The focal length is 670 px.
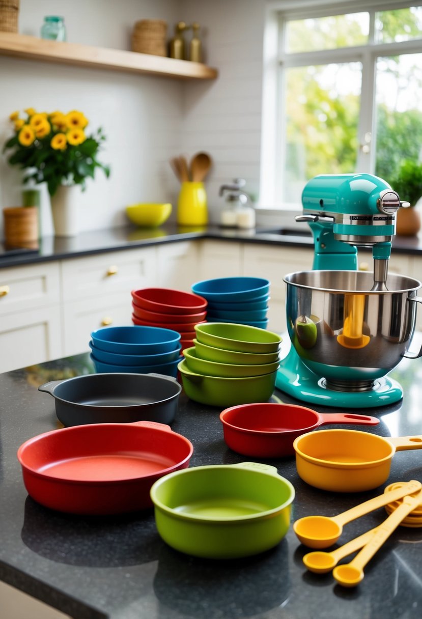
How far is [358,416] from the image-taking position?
1135 millimetres

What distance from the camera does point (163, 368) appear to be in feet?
4.18

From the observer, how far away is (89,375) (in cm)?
117

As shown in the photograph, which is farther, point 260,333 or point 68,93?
point 68,93

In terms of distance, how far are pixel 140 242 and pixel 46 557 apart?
2560mm

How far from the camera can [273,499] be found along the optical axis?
0.81m

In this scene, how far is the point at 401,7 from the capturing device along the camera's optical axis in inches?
139

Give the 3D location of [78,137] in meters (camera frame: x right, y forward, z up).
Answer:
(-0.61, 3.09, 0.79)

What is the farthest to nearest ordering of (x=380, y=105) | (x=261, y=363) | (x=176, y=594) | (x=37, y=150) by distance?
1. (x=380, y=105)
2. (x=37, y=150)
3. (x=261, y=363)
4. (x=176, y=594)

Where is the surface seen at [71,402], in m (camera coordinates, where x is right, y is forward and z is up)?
(-0.21, 1.03, -0.14)

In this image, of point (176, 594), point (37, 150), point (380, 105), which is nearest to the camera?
point (176, 594)

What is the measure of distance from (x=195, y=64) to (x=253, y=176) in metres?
0.72

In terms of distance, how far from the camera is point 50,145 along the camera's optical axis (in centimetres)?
313

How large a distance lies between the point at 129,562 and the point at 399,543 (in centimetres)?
31

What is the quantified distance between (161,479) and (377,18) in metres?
3.45

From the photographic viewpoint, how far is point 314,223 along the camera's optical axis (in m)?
1.50

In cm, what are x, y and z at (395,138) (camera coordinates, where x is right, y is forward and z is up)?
(101, 369, 93)

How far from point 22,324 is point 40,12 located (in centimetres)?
163

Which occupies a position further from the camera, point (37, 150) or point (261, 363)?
point (37, 150)

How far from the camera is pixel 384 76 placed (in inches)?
144

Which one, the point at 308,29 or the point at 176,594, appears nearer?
the point at 176,594

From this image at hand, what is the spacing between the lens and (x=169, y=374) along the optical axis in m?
1.30

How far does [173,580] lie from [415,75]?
11.3 ft
